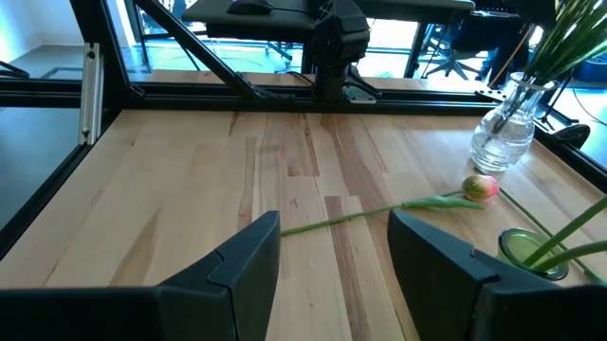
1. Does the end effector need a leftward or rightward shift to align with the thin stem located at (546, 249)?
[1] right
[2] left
[1] right
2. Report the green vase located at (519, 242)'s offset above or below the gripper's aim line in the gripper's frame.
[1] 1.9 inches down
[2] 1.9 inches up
[1] 1.9 inches down
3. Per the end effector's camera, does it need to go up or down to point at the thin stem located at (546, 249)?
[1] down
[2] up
[1] down
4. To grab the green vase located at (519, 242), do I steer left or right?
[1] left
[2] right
[2] right
